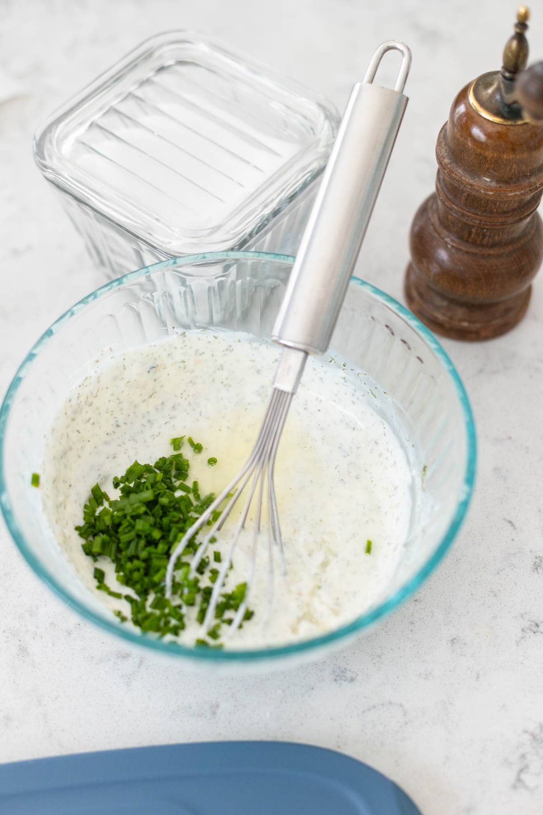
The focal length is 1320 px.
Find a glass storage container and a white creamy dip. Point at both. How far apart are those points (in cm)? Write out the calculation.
Glass storage container: at (186, 155), depth ≈ 60.1 cm
White creamy dip: at (226, 419), depth ≈ 57.5 cm
Gap in the image plane ≈ 12.1 cm
Depth gap = 60.1 − 57.5 = 2.6 cm
Straight-line distance = √(gap in the image plane² + depth gap²) = √(12.1² + 2.6²) = 12.4 cm
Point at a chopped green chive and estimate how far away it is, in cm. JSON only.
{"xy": [152, 544], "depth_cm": 52.5}
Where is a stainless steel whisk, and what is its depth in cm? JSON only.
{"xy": [308, 309], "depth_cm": 48.3}
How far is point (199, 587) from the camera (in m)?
0.520
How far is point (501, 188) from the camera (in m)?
0.531
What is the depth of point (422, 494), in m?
0.543
